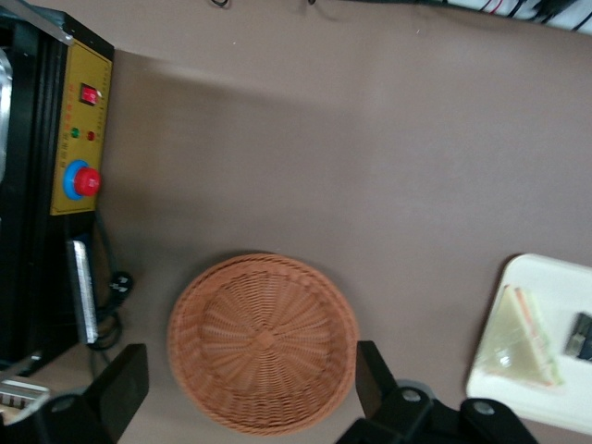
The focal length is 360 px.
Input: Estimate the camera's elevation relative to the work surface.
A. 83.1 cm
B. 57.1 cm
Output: B
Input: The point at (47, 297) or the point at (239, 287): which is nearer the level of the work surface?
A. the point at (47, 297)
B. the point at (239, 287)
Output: B
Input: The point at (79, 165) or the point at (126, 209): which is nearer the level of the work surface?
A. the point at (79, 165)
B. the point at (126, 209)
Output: B
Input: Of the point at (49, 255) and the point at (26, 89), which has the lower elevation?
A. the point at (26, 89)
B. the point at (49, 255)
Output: B
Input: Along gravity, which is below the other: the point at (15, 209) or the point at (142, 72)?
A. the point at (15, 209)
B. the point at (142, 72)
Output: B
